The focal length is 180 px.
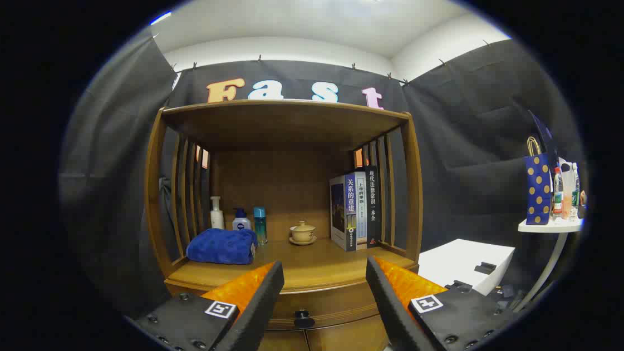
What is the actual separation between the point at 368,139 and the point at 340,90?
88.3 centimetres

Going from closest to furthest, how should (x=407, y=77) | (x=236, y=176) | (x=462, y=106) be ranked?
(x=236, y=176) → (x=462, y=106) → (x=407, y=77)

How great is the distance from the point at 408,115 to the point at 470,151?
0.961 meters

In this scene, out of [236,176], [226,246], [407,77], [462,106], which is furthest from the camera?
[407,77]

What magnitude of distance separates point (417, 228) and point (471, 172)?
99.5 cm

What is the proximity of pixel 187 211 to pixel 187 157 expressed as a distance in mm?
166

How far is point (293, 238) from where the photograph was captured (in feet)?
1.804

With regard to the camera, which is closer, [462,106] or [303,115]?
[303,115]

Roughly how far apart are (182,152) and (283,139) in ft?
0.992

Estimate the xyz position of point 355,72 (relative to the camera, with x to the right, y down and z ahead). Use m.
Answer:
(0.352, -1.032, 1.305)

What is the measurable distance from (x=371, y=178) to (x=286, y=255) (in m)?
0.346

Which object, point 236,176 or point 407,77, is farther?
point 407,77

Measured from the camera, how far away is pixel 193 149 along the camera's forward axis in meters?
0.446

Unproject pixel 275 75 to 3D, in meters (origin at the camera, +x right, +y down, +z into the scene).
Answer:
(-0.271, -0.838, 1.117)

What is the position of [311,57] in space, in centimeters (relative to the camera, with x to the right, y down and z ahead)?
(-2.8, -126.2, 133.8)

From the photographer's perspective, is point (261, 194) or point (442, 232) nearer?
point (261, 194)

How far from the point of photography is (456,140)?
0.987m

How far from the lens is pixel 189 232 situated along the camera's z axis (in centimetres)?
37.8

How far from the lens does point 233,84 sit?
3.385 feet

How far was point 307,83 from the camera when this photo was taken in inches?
45.59

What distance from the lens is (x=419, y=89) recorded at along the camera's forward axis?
1285 millimetres

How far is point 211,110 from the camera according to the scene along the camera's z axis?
307 millimetres

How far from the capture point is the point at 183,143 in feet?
1.298
